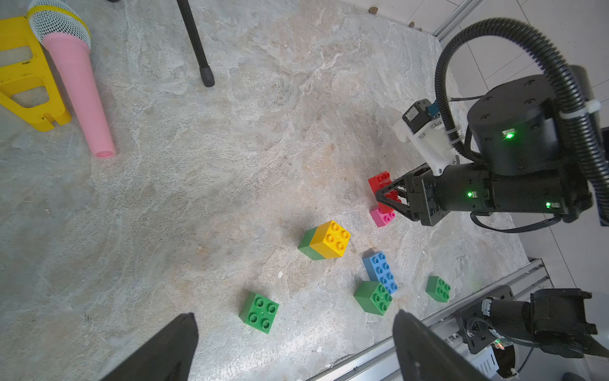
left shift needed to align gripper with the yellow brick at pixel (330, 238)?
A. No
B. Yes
A.
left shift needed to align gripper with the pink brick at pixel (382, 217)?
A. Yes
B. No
B.
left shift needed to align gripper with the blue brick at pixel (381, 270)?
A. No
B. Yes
A.
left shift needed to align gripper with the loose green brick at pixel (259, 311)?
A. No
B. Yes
B.
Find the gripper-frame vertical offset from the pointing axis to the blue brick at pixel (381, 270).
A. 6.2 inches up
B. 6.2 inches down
B.
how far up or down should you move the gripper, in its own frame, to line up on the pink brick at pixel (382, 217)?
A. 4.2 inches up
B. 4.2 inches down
B.
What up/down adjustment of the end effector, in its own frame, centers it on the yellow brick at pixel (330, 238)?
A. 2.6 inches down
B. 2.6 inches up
A.
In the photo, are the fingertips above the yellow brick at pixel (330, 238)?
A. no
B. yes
A.
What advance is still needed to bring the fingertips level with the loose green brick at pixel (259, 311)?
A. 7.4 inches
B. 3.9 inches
B.
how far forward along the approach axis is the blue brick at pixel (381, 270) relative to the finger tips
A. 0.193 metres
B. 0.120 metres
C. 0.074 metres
A.
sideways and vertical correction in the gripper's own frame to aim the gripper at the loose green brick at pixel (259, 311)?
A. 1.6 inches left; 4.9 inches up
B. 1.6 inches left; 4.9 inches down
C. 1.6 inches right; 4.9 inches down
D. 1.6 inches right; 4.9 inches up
B.
